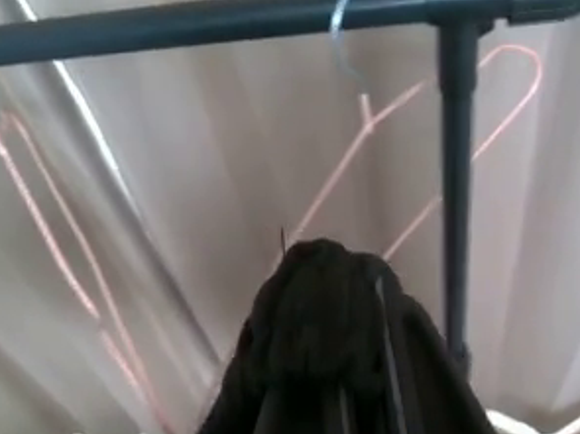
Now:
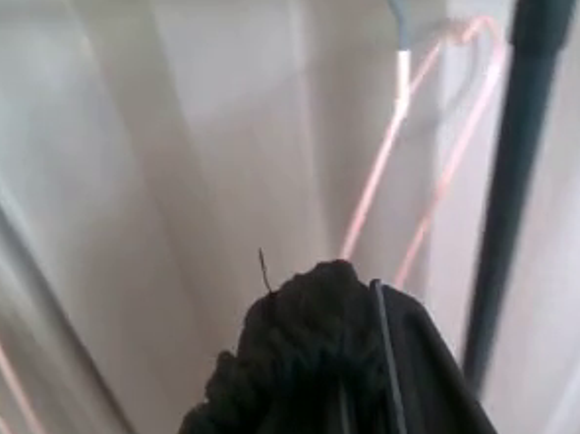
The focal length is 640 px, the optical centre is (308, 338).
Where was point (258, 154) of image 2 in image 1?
[313, 134]
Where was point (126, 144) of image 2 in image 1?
[207, 128]
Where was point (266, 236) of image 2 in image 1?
[321, 201]
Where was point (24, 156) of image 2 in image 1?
[128, 138]
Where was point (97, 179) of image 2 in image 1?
[184, 155]
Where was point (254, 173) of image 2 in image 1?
[310, 150]
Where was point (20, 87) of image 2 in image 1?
[126, 85]
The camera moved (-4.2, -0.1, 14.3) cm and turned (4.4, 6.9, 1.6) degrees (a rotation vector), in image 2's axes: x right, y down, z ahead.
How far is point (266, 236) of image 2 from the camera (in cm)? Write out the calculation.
Match in image 1: (321, 201)
Lens distortion: small
Corrected for the turn = (321, 201) rotated by (-4.4, -6.9, -1.6) degrees = (241, 252)
Parallax in x = 241 - 266 = -25 px
Pixels from centre = 241 - 308 = -67 px
Depth = (focal length · move right - pixels from centre · move ahead) / parallax = (640 · (-4.2) - (-67) · 14.3) / (-25) = (-2688 - (-958.1)) / (-25) = -1729.9 / (-25) = 69.2 cm
